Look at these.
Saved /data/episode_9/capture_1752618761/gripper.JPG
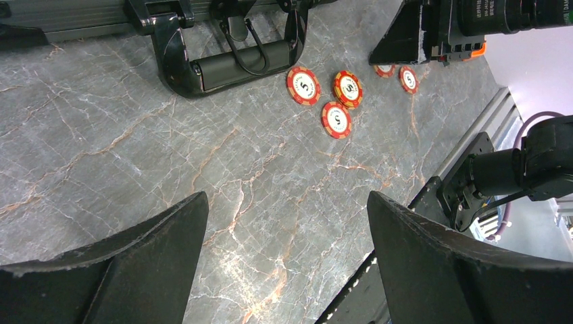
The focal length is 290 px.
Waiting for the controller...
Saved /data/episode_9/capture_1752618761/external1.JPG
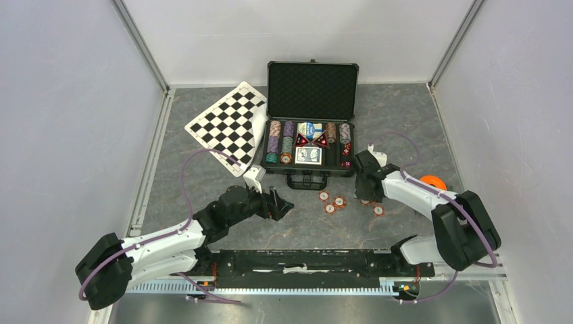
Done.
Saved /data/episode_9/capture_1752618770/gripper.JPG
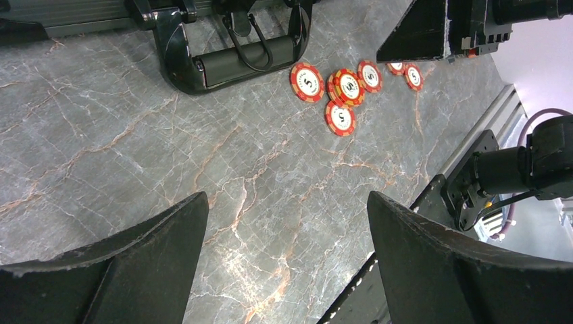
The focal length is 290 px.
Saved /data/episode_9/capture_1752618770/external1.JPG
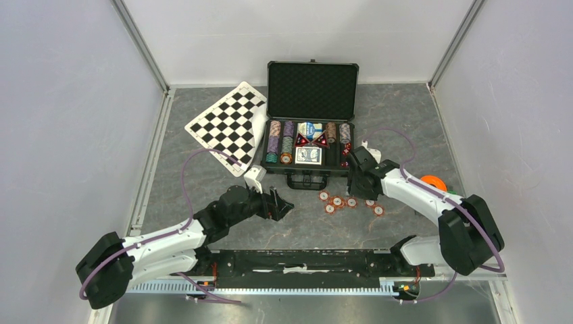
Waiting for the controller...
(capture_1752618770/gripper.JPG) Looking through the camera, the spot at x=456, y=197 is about thirty-eight centimetres away.
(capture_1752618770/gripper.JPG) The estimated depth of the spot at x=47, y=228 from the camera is sixteen centimetres.
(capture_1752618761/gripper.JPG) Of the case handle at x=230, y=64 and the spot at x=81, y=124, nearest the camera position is the spot at x=81, y=124.
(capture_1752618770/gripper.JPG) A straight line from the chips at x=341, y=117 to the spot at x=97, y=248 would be twenty-five centimetres long.
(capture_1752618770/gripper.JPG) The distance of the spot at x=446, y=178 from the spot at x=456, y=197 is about three centimetres.
